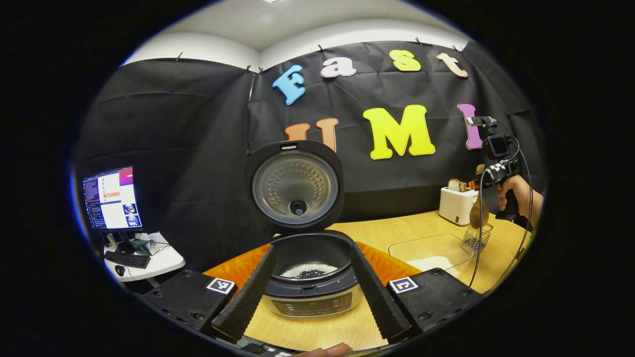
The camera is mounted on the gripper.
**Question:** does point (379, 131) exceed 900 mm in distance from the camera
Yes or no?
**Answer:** No.

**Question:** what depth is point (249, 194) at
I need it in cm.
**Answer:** Close to 32.6 cm.

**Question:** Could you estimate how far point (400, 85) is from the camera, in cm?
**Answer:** Roughly 59.7 cm from the viewpoint.

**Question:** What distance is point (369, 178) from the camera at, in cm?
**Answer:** Somewhere near 73.4 cm.

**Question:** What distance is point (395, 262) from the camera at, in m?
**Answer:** About 0.090 m from the camera.

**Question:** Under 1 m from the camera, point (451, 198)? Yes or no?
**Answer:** Yes.

